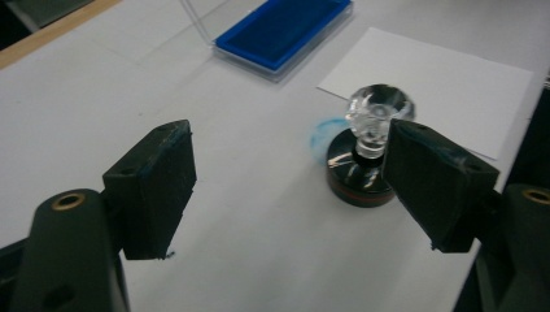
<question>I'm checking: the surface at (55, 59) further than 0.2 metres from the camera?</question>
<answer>Yes.</answer>
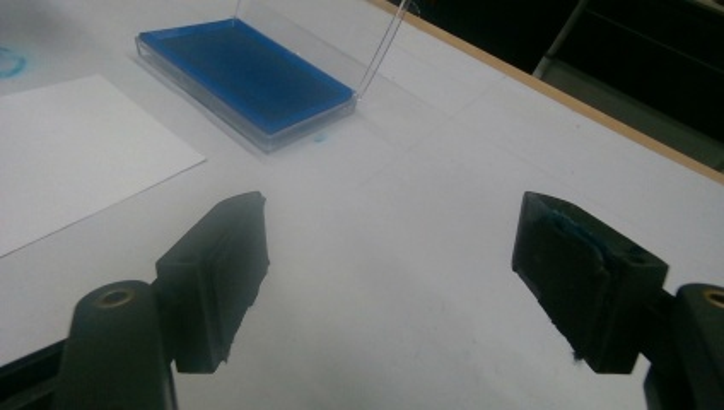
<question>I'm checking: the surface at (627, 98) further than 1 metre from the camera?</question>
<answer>Yes.</answer>
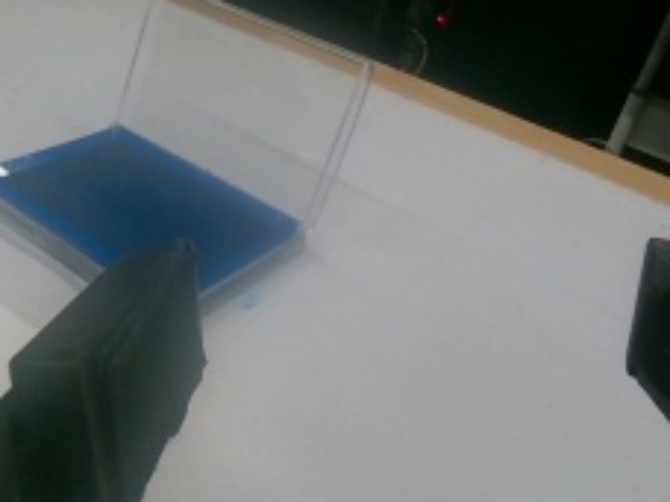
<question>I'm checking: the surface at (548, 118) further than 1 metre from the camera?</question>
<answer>Yes.</answer>
